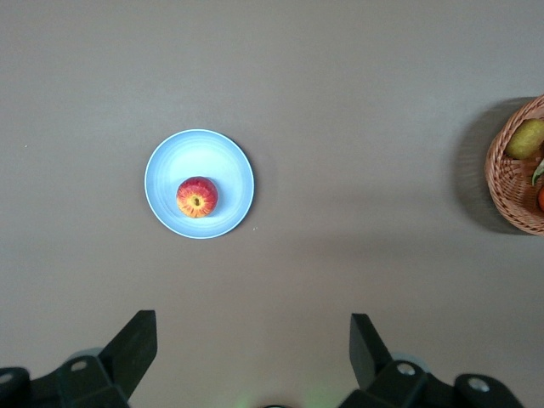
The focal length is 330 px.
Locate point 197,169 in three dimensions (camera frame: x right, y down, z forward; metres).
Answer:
(-0.143, -0.071, 0.610)

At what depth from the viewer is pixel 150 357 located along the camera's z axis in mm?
146

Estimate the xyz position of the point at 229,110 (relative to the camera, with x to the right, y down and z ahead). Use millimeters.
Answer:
(-81, -177, 597)

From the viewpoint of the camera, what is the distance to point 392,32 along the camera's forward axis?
57.2 centimetres

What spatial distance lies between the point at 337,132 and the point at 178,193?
0.30 meters

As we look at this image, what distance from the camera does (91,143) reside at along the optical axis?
61.0 cm

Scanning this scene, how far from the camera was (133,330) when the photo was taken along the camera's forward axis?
0.13 metres

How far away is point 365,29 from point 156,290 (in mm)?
626

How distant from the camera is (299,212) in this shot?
2.057 feet

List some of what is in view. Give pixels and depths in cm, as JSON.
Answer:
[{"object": "pale blue plate", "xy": [183, 162], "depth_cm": 60.8}, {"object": "small red apple", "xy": [196, 198], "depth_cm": 56.0}, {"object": "oval wicker basket", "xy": [501, 183], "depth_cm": 59.2}]

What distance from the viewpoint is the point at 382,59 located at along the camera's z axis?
580 millimetres

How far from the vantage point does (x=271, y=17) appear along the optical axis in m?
0.57

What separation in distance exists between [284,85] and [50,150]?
1.488 ft

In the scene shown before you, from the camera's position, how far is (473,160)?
606 mm

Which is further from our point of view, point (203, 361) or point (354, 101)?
point (203, 361)

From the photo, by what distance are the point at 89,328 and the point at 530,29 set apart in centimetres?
100.3

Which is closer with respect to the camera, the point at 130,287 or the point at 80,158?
the point at 80,158

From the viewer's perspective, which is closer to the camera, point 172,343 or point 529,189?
point 529,189
